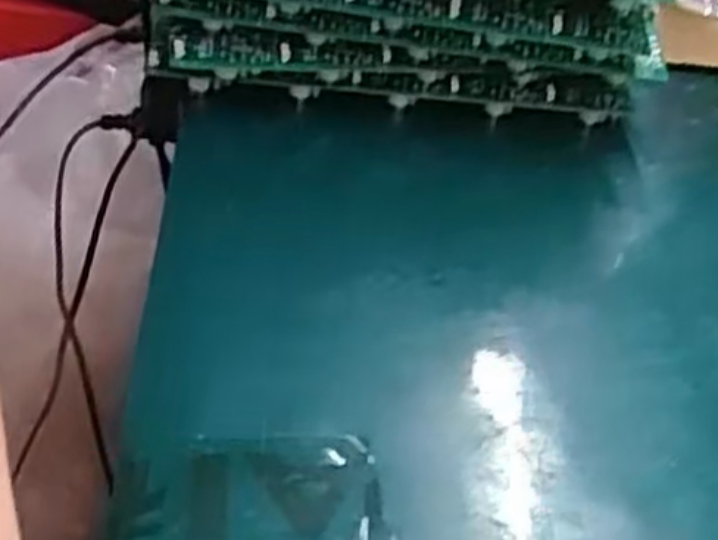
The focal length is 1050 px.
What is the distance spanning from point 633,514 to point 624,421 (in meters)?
0.039

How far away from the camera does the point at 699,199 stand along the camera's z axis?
1.510 ft

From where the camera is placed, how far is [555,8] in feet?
1.498

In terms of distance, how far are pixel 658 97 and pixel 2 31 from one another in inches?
38.32

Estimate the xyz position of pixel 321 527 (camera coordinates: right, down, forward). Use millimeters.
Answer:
(-11, 74, 302)

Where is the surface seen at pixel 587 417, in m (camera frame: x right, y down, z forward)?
(0.076, 0.049, 0.345)

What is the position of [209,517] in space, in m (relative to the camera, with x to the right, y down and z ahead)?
(-0.043, 0.071, 0.303)

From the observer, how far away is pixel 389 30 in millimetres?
465

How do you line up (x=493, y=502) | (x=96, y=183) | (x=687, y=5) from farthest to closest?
(x=96, y=183), (x=687, y=5), (x=493, y=502)

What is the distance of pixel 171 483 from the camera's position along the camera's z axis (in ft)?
1.011

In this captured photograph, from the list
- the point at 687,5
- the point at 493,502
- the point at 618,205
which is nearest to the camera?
the point at 493,502

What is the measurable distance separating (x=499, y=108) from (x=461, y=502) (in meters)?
0.237

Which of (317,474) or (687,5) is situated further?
(687,5)

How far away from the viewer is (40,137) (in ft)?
2.375

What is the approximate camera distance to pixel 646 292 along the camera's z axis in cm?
39.9

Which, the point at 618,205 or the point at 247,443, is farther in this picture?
the point at 618,205

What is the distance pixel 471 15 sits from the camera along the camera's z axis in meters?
0.457

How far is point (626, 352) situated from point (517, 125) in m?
0.164

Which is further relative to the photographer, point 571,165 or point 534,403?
point 571,165

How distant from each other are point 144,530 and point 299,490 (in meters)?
0.046

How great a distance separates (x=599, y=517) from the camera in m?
0.311

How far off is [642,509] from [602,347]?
75 millimetres

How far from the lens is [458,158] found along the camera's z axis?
0.483m
